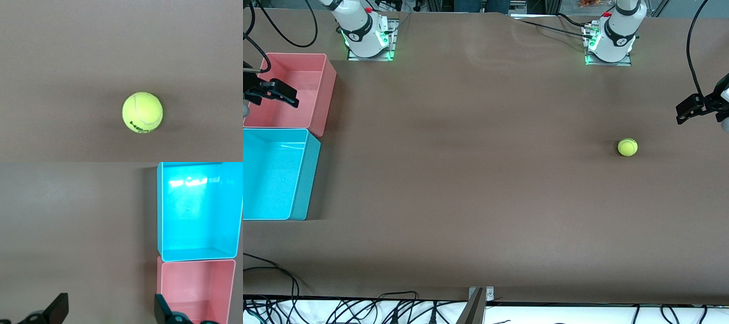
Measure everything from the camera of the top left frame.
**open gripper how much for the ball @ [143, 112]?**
Somewhere near 6.7 cm.

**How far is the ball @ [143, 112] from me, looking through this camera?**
Roughly 50.2 cm from the viewpoint.

